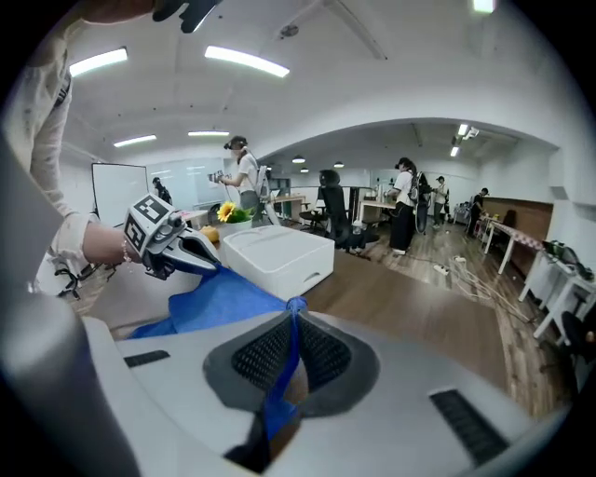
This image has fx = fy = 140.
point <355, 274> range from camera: 35.9 centimetres.
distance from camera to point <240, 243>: 35.2 centimetres.
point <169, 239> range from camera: 20.3 centimetres.
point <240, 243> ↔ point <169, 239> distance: 17.1 centimetres.
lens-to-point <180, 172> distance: 341.4 centimetres.
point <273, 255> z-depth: 29.1 centimetres.
